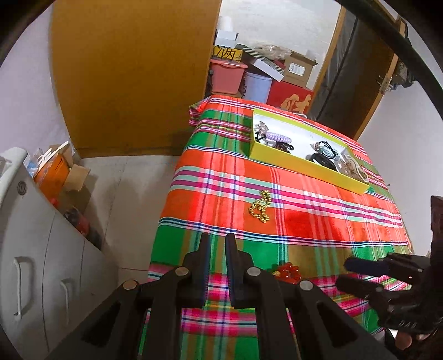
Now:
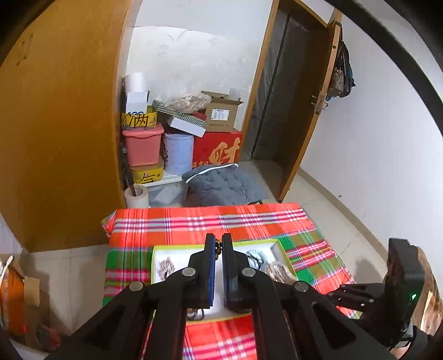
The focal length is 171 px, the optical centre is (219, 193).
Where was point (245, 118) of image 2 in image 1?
[317, 81]
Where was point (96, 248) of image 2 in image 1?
[157, 158]
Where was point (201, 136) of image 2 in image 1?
[278, 80]
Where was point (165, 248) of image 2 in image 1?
[262, 114]
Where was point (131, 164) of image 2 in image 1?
[213, 89]
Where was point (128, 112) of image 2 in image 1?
[217, 45]
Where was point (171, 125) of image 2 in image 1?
[254, 64]
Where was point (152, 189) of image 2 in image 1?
hidden
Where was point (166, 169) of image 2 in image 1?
hidden
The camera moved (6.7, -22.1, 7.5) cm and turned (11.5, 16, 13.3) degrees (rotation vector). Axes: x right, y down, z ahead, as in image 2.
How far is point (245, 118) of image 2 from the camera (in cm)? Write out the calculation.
Same point in image 1: (317, 81)
Lens distortion: too large to triangulate
Estimated depth: about 131.8 cm
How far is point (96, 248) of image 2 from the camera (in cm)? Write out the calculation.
Same point in image 1: (157, 158)
Lens distortion: too large to triangulate
Estimated depth: about 73.9 cm
